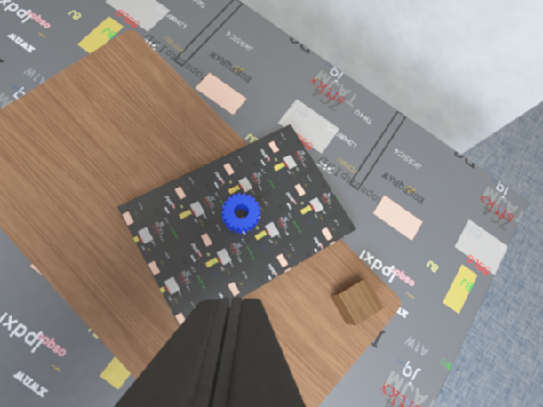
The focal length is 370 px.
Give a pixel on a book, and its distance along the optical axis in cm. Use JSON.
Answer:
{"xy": [219, 254], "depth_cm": 37.9}

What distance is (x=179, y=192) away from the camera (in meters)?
0.391

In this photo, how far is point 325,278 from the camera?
15.60 inches

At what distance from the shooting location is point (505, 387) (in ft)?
4.000

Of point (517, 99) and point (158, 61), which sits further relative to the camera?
point (517, 99)

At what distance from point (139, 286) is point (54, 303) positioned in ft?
0.252

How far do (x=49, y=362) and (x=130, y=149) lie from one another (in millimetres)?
218

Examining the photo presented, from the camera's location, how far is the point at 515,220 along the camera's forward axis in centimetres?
44.4

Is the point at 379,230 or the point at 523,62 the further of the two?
the point at 523,62

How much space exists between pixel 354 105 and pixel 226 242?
0.233 m

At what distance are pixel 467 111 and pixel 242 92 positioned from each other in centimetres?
54.0

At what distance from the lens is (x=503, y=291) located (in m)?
1.311

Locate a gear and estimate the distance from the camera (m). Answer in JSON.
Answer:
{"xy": [241, 204], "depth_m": 0.379}

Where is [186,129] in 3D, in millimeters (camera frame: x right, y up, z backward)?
(-95, 83, -423)

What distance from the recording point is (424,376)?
38.2 centimetres

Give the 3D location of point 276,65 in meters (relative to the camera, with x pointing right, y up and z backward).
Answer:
(0.007, 0.171, -0.462)

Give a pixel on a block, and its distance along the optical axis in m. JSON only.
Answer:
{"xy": [356, 301], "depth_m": 0.360}

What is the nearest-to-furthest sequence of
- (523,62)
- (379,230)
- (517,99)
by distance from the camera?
1. (379,230)
2. (523,62)
3. (517,99)

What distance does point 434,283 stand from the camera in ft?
1.347

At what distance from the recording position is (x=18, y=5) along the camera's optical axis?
1.446ft
